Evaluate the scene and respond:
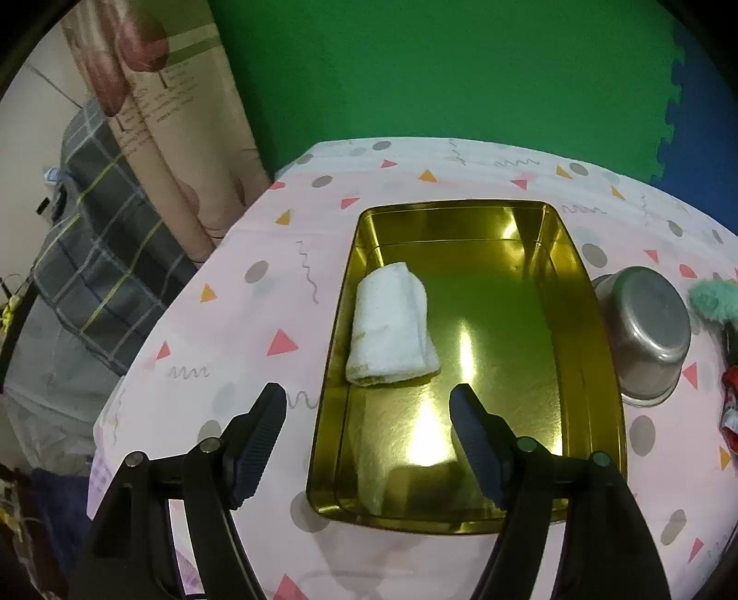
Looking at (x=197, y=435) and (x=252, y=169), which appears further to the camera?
(x=252, y=169)

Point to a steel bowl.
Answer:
[646, 333]

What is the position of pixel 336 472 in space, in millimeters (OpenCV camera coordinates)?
(-20, 103, 163)

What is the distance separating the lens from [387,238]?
0.857 ft

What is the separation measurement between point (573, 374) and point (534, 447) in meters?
0.135

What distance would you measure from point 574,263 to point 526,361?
0.268 feet

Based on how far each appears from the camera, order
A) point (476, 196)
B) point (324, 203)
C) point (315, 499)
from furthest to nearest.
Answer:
point (324, 203), point (476, 196), point (315, 499)

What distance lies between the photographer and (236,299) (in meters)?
0.286

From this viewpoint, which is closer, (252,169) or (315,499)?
(315,499)

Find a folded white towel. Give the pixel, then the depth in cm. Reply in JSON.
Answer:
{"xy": [390, 326], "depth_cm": 18.9}

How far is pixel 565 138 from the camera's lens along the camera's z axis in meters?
0.287

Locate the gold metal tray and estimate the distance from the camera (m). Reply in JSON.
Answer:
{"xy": [595, 369], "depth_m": 0.137}

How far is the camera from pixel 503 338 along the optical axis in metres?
0.196

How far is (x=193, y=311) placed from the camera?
29.3 cm

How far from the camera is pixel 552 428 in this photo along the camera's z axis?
0.496 feet

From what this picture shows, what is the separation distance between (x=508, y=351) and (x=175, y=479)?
0.682 feet

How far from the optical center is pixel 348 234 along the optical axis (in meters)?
0.296

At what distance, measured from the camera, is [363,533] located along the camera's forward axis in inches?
5.68

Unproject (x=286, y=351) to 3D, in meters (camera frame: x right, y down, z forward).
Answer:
(-0.069, 0.033, 0.234)

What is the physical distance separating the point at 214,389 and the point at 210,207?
317 millimetres
